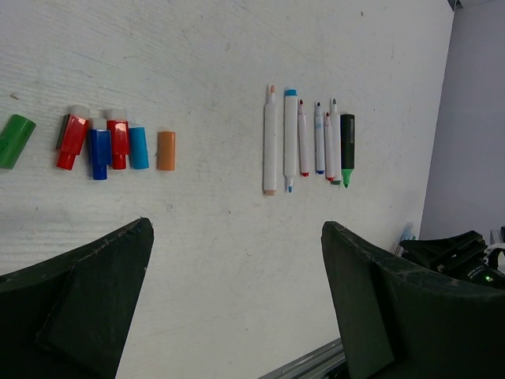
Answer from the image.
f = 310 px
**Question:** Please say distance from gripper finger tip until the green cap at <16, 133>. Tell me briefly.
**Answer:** Around 13.6 centimetres to the green cap at <16, 133>.

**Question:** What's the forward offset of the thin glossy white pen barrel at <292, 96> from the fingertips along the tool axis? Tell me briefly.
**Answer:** Around 20.8 centimetres forward.

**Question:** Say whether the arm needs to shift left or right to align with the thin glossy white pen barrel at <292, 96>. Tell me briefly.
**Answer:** From what I can see, right.

